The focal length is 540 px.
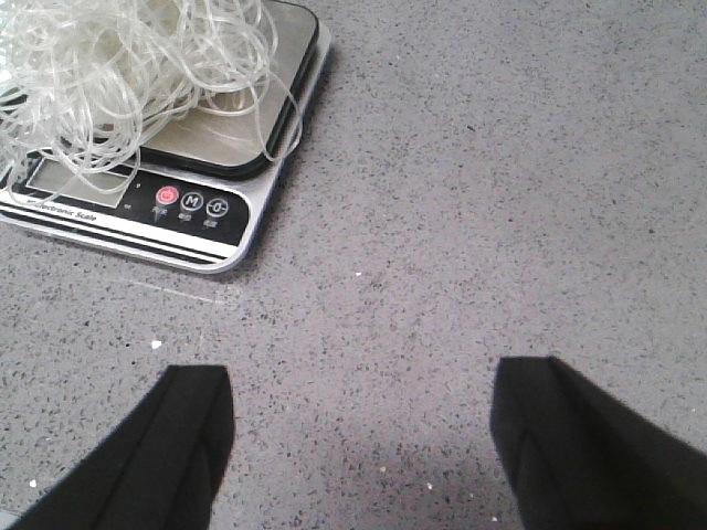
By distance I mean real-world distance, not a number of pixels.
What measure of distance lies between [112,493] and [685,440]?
0.932 feet

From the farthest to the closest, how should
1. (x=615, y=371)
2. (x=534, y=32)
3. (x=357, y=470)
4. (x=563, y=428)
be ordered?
(x=534, y=32), (x=615, y=371), (x=357, y=470), (x=563, y=428)

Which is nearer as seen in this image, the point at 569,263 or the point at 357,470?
the point at 357,470

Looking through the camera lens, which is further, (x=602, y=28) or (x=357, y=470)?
(x=602, y=28)

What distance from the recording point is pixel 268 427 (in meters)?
0.264

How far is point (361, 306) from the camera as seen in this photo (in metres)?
0.298

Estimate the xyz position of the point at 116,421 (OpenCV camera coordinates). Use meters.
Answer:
(-0.112, 0.081, 0.263)

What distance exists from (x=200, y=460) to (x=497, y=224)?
272mm

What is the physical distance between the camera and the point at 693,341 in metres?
0.295

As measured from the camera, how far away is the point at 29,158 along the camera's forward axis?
31.3cm

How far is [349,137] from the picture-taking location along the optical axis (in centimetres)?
35.9

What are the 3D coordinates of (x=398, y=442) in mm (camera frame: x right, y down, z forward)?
(23, 92, 263)

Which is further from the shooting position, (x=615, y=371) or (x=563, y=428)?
(x=615, y=371)

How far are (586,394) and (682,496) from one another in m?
0.025

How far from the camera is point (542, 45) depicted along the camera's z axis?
412mm

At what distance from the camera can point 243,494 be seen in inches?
9.81

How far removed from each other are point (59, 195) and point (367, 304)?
0.179 metres

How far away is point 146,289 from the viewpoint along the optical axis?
29.8 cm

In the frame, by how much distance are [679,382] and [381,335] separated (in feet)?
0.510

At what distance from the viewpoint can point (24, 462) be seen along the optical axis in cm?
25.2

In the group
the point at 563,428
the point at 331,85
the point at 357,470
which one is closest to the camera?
the point at 563,428

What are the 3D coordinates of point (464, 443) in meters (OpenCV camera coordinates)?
(0.055, 0.092, 0.264)

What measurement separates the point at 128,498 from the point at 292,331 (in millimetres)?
217
